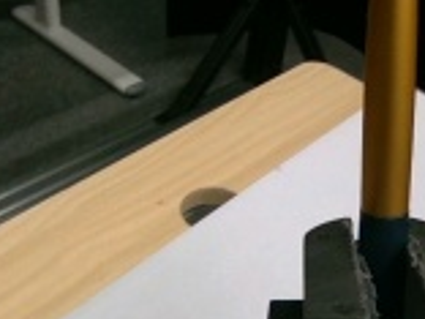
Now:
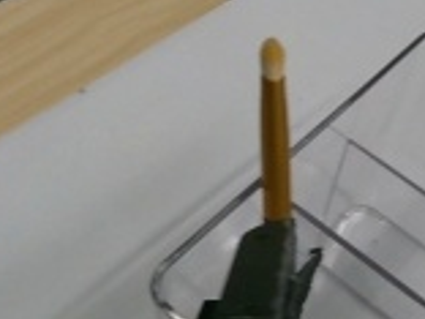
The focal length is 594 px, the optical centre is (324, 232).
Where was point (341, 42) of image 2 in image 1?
[284, 265]
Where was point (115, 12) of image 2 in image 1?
[85, 239]
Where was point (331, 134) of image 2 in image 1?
out of view
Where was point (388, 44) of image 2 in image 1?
hidden
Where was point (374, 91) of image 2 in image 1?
out of view
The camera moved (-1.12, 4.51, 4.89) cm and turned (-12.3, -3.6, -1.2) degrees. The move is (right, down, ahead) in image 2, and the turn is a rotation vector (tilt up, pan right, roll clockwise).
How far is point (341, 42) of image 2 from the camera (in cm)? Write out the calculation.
In image 1: (284, 265)
Lens distortion: small
With the camera's turn undone = (284, 265) rotated by (12.3, 3.6, 1.2) degrees = (322, 136)
Parallax in y = 136 - 42 = 94 px
Pixels from centre = 136 - 232 = -96 px
Depth = (focal length * move down - pixels from centre * move ahead) / parallax = (594 * 4.51 - (-96) * 4.89) / 94 = (2678.94 - (-469.44)) / 94 = 3148.38 / 94 = 33.5 cm
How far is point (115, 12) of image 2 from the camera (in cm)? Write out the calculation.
In image 1: (85, 239)
Lens distortion: small
With the camera's turn undone = (85, 239) rotated by (12.3, 3.6, 1.2) degrees = (124, 106)
Parallax in y = 106 - 12 = 94 px
Pixels from centre = 106 - 232 = -126 px
Depth = (focal length * move down - pixels from centre * move ahead) / parallax = (594 * 4.51 - (-126) * 4.89) / 94 = (2678.94 - (-616.14)) / 94 = 3295.08 / 94 = 35.1 cm
